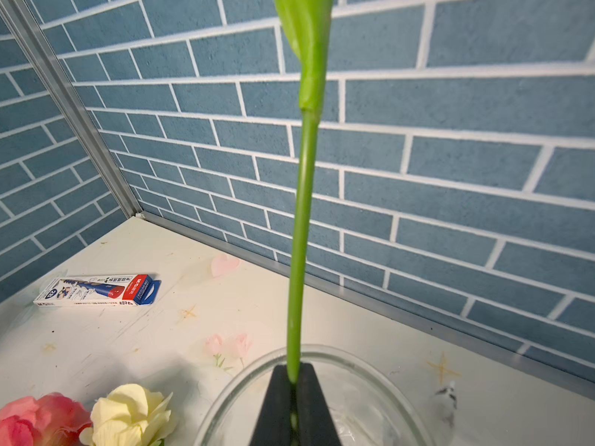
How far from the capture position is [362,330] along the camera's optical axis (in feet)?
1.063

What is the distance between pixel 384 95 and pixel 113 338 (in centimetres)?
44.2

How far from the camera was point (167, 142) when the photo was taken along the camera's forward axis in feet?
1.377

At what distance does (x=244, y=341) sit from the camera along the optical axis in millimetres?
326

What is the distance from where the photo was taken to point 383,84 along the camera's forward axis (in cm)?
21.5

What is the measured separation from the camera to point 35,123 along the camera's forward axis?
1.466 feet

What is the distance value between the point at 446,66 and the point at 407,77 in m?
0.026

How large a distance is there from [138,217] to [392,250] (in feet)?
1.843

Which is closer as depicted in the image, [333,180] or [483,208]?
[483,208]

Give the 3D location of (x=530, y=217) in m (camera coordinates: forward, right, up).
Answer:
(0.215, 0.191, 0.004)

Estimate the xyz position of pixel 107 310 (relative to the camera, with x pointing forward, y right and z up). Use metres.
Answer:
(0.383, -0.304, -0.130)

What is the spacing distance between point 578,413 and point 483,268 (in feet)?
0.491

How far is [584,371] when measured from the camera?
0.266m

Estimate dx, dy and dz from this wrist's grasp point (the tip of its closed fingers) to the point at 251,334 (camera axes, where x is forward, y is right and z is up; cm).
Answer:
(23.9, -5.8, -8.7)

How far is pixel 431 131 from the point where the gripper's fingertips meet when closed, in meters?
0.209

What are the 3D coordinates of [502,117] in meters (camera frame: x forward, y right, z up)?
(0.190, 0.148, 0.071)

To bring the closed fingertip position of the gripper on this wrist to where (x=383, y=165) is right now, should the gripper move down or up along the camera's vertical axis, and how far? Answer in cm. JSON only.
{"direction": "up", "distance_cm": 10.6}

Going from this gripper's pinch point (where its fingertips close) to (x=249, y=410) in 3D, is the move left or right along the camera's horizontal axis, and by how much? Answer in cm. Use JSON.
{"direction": "left", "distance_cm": 4.4}

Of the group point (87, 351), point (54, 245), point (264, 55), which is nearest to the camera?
point (264, 55)

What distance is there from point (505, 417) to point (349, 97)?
320 mm

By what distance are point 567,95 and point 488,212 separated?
9.0 cm

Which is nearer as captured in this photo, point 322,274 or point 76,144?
point 322,274

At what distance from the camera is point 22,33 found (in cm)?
40.1

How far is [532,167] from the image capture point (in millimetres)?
197

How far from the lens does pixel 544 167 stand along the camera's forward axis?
193 mm

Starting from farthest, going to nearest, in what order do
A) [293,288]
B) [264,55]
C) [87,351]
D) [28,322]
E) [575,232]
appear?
[28,322]
[87,351]
[264,55]
[575,232]
[293,288]

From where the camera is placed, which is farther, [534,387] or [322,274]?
[322,274]
